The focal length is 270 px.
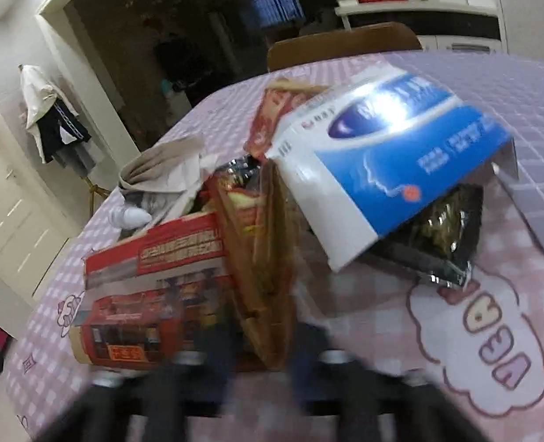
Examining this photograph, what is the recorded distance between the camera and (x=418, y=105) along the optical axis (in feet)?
0.454

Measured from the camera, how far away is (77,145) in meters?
1.776

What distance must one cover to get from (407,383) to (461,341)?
0.172 ft

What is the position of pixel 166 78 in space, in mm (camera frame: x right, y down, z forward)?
(-1512, -2132, 3415)

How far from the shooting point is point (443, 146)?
0.393ft

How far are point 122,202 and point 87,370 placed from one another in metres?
0.237

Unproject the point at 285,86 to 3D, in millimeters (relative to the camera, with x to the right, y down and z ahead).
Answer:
(14, -131, 241)

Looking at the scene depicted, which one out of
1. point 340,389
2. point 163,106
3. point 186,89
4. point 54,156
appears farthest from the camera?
point 186,89

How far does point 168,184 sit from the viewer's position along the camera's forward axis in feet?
0.791

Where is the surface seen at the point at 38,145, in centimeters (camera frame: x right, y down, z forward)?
(-193.3, -67.6, 158.3)

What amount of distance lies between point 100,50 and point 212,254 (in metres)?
3.488

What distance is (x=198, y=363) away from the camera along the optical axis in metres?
0.070

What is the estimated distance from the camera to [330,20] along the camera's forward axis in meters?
3.606

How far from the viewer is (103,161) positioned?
7.314 feet

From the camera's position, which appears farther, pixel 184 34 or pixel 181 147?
pixel 184 34

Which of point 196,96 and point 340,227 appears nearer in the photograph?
point 340,227

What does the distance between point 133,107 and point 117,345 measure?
2.957 meters

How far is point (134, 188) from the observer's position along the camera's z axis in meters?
0.229

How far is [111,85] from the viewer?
8.031ft

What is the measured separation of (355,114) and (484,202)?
107 millimetres

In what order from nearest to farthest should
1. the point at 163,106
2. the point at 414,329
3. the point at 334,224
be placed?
the point at 414,329 → the point at 334,224 → the point at 163,106

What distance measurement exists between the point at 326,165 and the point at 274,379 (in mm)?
112

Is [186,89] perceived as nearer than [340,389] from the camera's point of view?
No
